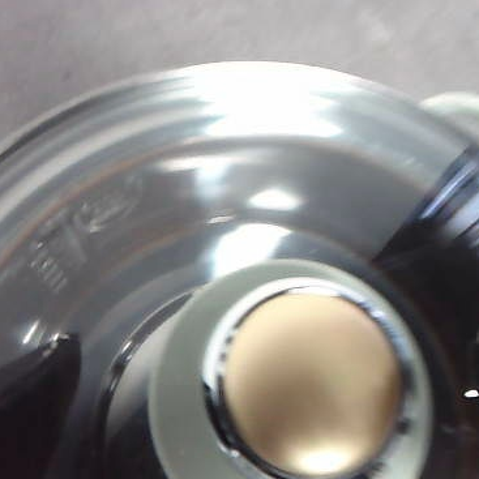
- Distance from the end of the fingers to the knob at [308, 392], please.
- 1.2 centimeters.
